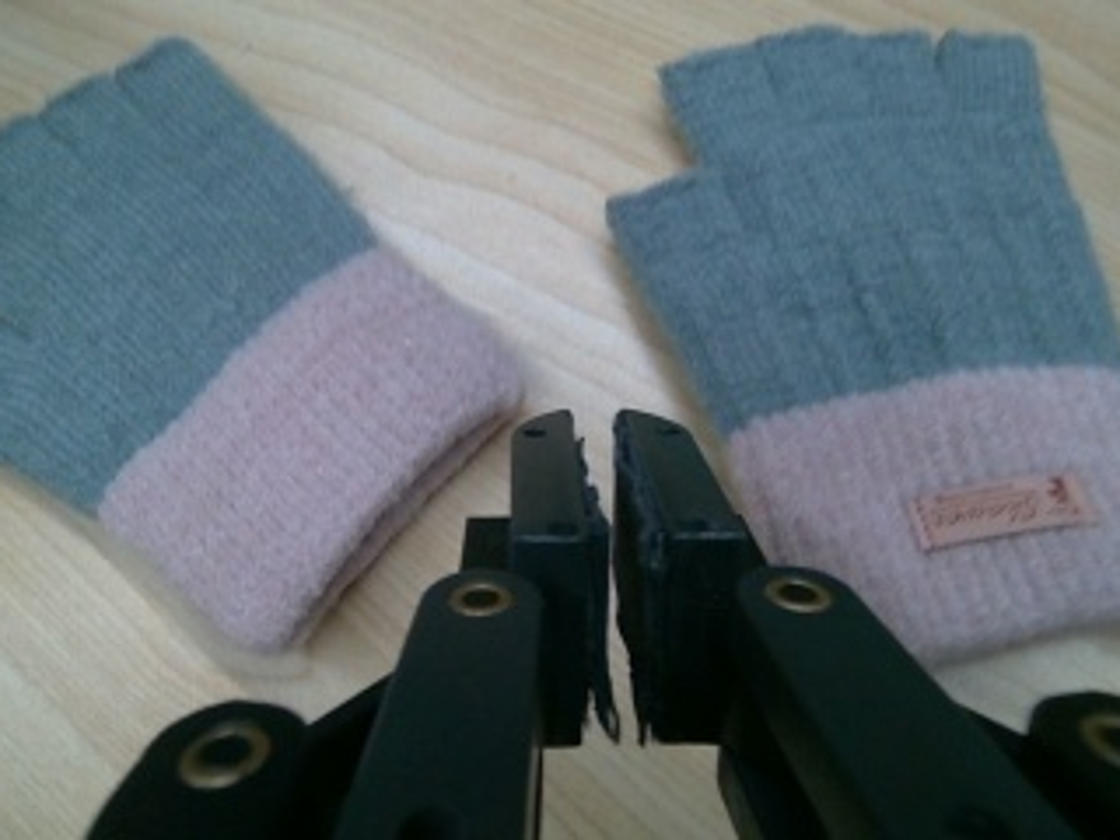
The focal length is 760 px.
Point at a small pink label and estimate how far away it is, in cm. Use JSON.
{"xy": [1006, 509], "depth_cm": 13.7}
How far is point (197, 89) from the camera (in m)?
0.20
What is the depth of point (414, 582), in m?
0.16
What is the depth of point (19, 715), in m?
0.15
